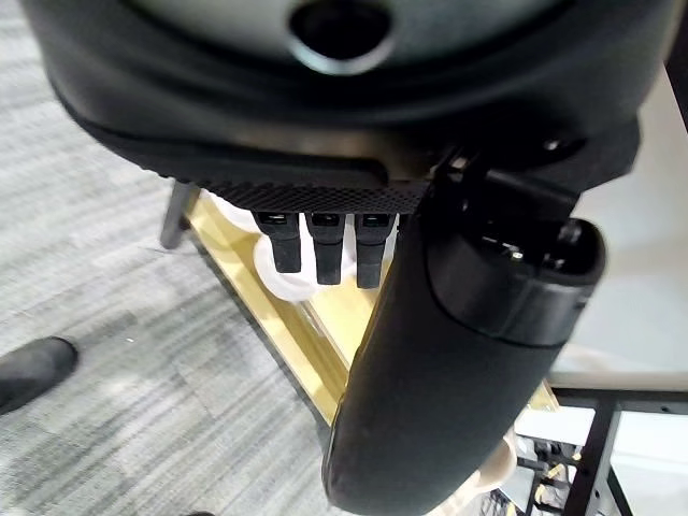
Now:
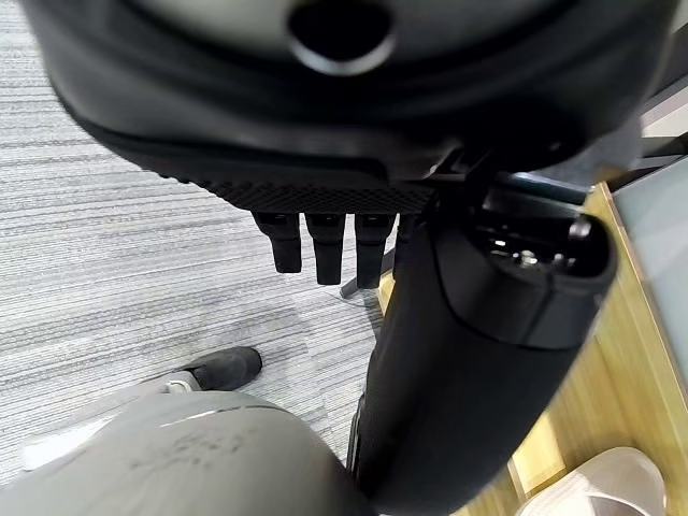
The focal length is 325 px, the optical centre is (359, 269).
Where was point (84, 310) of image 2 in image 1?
out of view
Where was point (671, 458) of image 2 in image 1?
hidden
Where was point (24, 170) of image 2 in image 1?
out of view
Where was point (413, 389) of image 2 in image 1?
on the gripper
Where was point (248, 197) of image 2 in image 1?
on the gripper
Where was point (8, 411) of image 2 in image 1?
out of view
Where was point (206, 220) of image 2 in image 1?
out of view
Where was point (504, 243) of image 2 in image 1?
on the gripper
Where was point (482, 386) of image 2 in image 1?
on the gripper
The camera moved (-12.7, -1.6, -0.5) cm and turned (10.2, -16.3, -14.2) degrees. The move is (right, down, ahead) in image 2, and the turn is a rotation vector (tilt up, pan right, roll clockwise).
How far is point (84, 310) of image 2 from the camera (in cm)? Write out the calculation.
Match in image 1: out of view, so can't triangulate
Depth by eye ~ 48.7 cm
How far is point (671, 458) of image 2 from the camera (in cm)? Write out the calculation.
Match in image 1: hidden, so can't triangulate
Depth by eye ~ 37.9 cm
